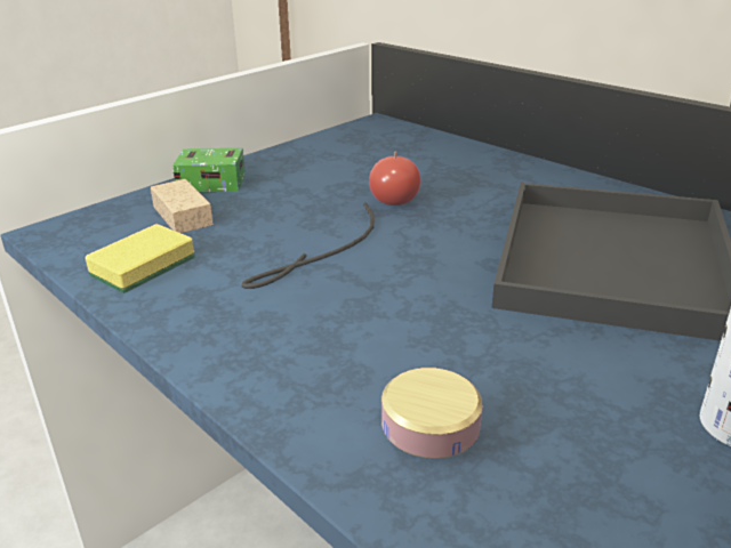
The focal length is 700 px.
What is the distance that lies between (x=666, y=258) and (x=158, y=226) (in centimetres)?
64.0

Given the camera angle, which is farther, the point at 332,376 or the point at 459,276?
the point at 459,276

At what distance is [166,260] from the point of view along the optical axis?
0.856 metres

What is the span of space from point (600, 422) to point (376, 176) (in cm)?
49.3

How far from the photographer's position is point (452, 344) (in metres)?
0.728

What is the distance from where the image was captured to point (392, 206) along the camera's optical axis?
3.363 feet

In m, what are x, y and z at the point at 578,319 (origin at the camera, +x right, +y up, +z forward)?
(0.226, -0.048, 0.763)

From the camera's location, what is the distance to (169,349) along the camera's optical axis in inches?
28.40

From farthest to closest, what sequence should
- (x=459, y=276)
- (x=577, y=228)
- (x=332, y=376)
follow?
(x=577, y=228) > (x=459, y=276) > (x=332, y=376)

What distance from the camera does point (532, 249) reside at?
2.946 ft

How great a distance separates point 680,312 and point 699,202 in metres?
0.288

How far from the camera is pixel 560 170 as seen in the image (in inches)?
44.57

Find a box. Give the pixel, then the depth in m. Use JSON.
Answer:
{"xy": [210, 168], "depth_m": 1.059}

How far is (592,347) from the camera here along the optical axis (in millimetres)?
722

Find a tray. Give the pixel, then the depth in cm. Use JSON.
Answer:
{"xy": [619, 260], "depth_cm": 87.0}

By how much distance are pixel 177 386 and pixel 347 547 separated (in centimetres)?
24.2

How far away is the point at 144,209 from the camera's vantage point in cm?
102.7

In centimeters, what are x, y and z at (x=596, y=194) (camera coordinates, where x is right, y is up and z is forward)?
(31.6, 10.9, 98.4)
